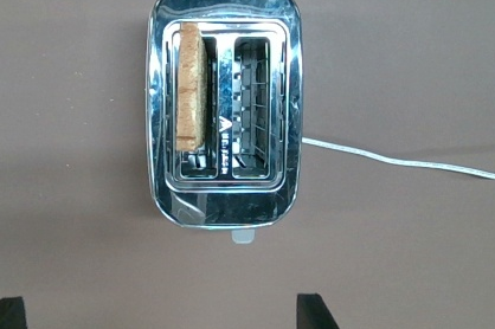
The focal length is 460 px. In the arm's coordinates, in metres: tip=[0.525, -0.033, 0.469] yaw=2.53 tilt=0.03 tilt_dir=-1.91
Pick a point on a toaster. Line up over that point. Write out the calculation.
Toaster: pixel (232, 181)
Spot straight below the gripper: (181, 169)
Gap right in the image ≈ 0.052 m
Gap up in the image ≈ -0.013 m
Image right, in the arm's axes = (cos(yaw), sin(yaw)) = (cos(2.53), sin(2.53)) = (-0.819, 0.574)
Image up, in the arm's axes = (-sin(yaw), cos(yaw)) = (-0.574, -0.819)
Move = gap right × image right + gap up × image up = 0.052 × (-0.819, 0.574) + (-0.013) × (-0.574, -0.819) = (-0.035, 0.040) m
New position = tip + move = (0.525, -0.033) + (-0.035, 0.040) = (0.490, 0.007) m
Length of the move = √((-0.035)² + 0.040²) = 0.053 m
Lined up to begin with (within 0.02 m)? 0.053 ≥ 0.02, so no
